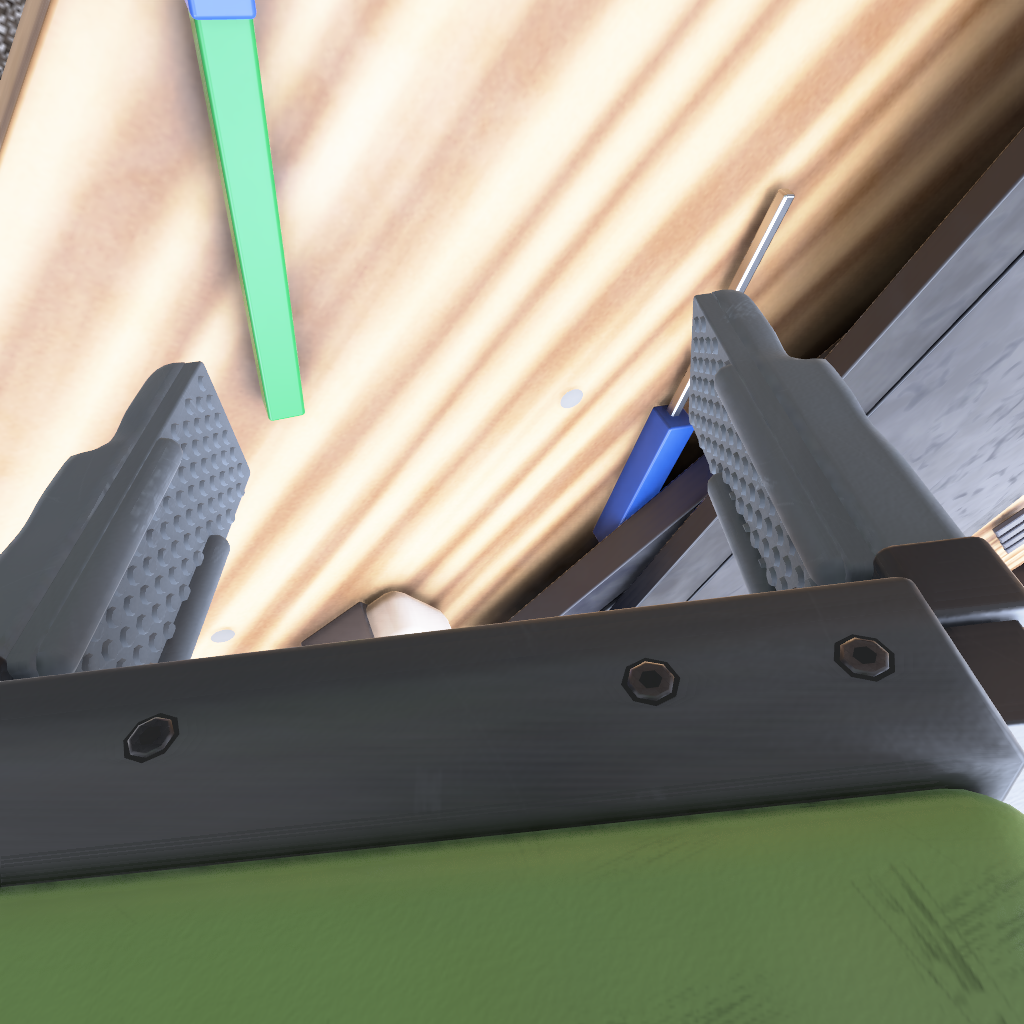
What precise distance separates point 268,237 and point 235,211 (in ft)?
0.05

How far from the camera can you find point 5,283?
0.28 meters

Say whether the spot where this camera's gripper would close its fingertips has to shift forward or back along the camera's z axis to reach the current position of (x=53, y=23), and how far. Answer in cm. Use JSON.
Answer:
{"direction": "forward", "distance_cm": 7.9}

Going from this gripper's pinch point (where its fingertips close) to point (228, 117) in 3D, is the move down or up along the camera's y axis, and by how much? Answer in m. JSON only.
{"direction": "up", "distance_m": 0.110}

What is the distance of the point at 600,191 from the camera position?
36.0 centimetres

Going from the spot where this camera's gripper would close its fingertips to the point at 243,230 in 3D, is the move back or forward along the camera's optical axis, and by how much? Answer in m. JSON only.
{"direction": "forward", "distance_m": 0.134}

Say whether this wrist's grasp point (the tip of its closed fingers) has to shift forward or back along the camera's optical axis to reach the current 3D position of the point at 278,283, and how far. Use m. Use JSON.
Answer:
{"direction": "forward", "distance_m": 0.157}

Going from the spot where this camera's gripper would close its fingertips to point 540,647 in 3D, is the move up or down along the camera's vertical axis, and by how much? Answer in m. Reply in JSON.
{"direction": "down", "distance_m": 0.037}

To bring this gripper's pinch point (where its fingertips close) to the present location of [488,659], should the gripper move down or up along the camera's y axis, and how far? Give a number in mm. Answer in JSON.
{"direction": "down", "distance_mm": 38}

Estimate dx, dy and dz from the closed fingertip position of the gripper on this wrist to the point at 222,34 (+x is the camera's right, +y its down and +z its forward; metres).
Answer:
(-0.081, -0.127, 0.084)

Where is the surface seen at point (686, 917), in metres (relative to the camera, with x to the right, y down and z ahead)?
(0.011, 0.026, 0.047)

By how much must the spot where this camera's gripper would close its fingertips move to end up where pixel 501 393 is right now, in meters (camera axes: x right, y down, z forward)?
(0.005, -0.046, 0.291)

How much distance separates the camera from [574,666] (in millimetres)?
64

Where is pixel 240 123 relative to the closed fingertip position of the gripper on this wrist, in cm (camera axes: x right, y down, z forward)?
(-8.3, -11.0, 10.5)

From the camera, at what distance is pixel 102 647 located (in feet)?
0.33

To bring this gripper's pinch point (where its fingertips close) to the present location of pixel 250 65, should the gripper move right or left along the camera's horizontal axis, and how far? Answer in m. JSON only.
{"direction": "left", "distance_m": 0.075}

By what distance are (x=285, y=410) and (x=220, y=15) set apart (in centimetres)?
17.0

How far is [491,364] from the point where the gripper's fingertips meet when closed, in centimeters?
27.6

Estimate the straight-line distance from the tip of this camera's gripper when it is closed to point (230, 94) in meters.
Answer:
0.17
